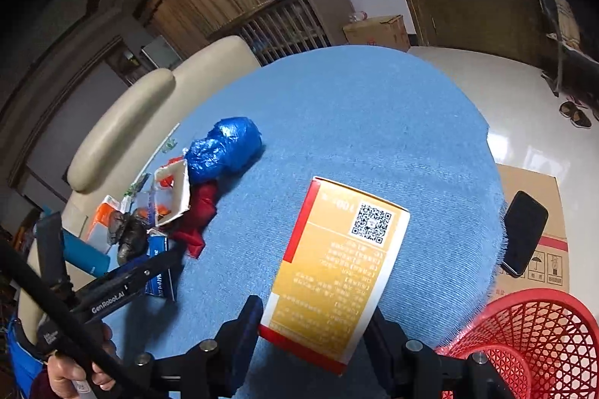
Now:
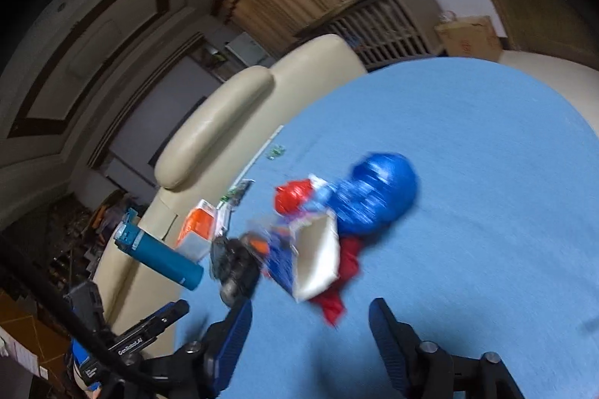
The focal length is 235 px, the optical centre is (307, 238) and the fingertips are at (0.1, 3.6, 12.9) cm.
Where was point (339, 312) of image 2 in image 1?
[199, 245]
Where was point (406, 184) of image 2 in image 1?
[247, 136]
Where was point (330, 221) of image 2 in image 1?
[184, 169]
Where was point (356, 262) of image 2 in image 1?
[212, 205]
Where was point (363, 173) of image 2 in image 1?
[214, 134]
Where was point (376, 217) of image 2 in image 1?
[219, 162]
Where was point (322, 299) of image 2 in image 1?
[186, 237]
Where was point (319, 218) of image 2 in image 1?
[174, 166]
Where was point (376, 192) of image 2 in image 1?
[219, 144]
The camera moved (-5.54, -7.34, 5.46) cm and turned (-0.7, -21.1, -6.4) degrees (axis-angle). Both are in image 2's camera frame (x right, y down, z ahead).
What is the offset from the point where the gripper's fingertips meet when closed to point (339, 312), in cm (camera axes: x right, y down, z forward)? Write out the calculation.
In image 1: (199, 245)
Lens distortion: small
Corrected for the turn = (199, 245) rotated by (0.7, 21.1, 6.4) degrees = (292, 235)
Disparity in y = 235 - 312 = -77 px
Pixels from centre = 235 - 238 = -3 px
Depth = (focal length * move down - pixels from centre * move ahead) / disparity = (235 * (-7.34) - (-3) * 5.46) / (-77) = (-1724.9 - (-16.38)) / (-77) = -1708.52 / (-77) = 22.2 cm
Right of the camera ~ 3.2 cm
Down from the camera ~ 7.2 cm
Offset = (right, down, depth) - fingertips = (3.2, 7.2, 22.2) - (0.1, 3.6, 12.9) = (3.1, 3.6, 9.3) cm
Would closing now pinch that exact spot? no
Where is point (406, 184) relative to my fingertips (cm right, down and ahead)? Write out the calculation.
In image 1: (247, 136)
Lens distortion: too large to triangulate
Depth ~ 19.8 cm
Right of the camera ~ 9.1 cm
Down from the camera ~ -5.0 cm
Offset = (right, down, depth) - fingertips = (9.1, -5.0, 19.8) - (0.1, 3.6, 12.9) = (9.0, -8.6, 6.9) cm
Would closing now pinch that exact spot? no
